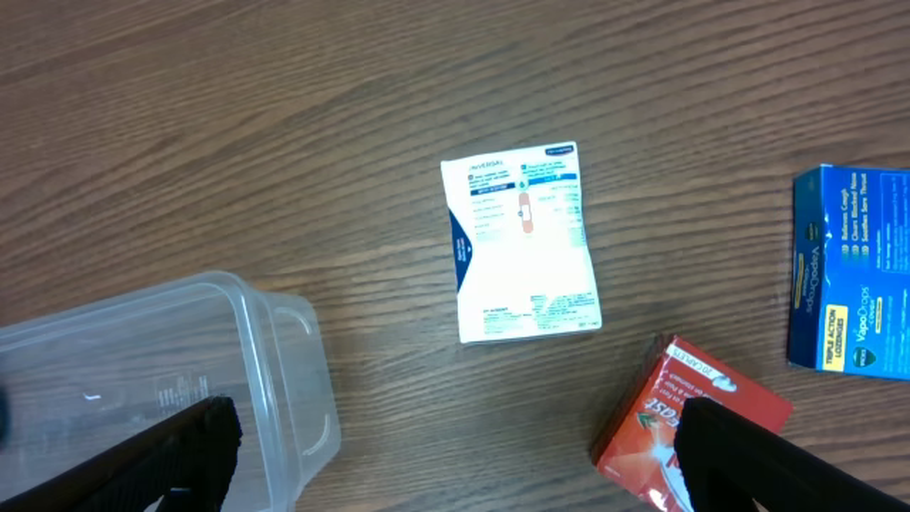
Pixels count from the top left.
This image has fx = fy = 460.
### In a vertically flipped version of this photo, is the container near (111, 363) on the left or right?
Left.

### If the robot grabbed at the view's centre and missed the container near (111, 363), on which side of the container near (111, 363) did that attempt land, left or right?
Right.

